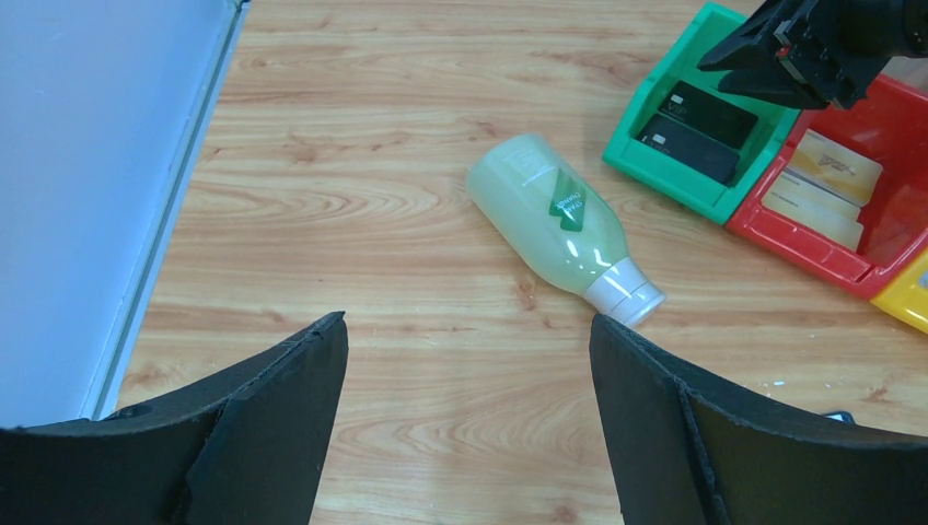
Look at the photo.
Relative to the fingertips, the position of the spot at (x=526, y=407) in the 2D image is lower.
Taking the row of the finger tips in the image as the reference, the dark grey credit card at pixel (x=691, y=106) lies above it.
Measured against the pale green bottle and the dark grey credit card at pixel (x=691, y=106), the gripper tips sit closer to the pale green bottle.
